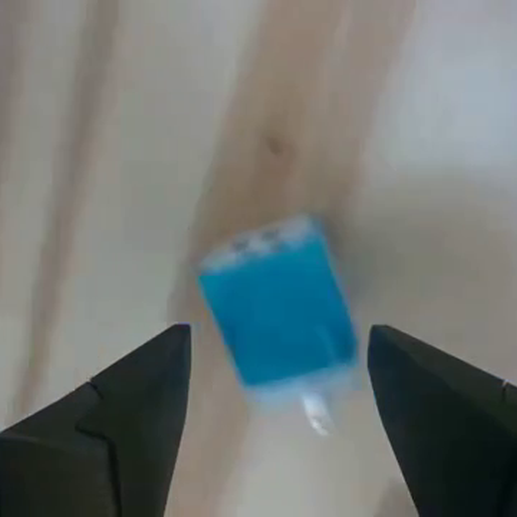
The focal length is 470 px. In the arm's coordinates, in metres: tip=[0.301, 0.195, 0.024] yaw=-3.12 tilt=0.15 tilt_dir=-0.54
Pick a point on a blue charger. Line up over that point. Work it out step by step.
Blue charger: at (279, 303)
Going straight down, the gripper lands at: (282, 333)
Offset right in the image ≈ -0.001 m
Offset up in the image ≈ 0.007 m
Image right, in the arm's axes = (cos(yaw), sin(yaw)) = (cos(-3.12), sin(-3.12)) = (-1.000, -0.022)
Image up, in the arm's axes = (-sin(yaw), cos(yaw)) = (0.022, -1.000)
Move = offset right × image right + offset up × image up = -0.001 × (-1.000, -0.022) + 0.007 × (0.022, -1.000) = (0.001, -0.007) m
Target = tip + move = (0.301, 0.195) + (0.001, -0.007) = (0.302, 0.188) m
Length of the move = √(0.001² + (-0.007)²) = 0.007 m
Lined up already (within 0.02 m)? 0.007 < 0.02, so yes
